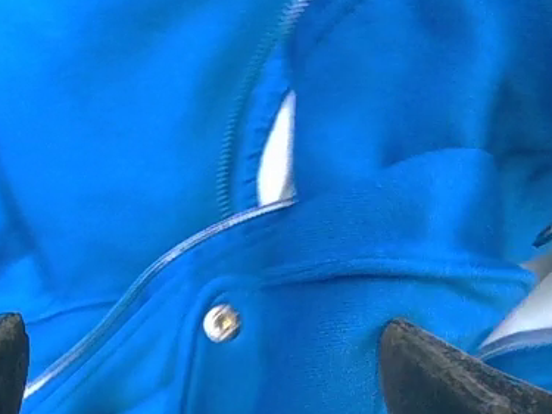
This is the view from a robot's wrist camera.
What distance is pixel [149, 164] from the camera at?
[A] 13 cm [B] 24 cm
[B] 24 cm

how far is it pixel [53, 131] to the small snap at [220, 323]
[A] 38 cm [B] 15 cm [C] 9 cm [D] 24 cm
[C] 9 cm

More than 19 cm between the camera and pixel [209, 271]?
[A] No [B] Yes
[B] Yes

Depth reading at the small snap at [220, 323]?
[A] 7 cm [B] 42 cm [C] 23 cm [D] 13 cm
[C] 23 cm

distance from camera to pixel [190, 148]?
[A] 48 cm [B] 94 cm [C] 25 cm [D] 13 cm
[C] 25 cm

